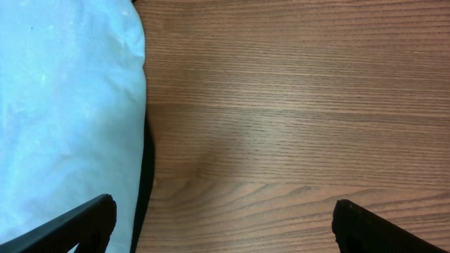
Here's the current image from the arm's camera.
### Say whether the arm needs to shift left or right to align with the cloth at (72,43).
left

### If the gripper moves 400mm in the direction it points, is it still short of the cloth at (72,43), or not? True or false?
false

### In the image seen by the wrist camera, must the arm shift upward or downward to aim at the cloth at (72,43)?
up

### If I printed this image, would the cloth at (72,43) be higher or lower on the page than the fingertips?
higher

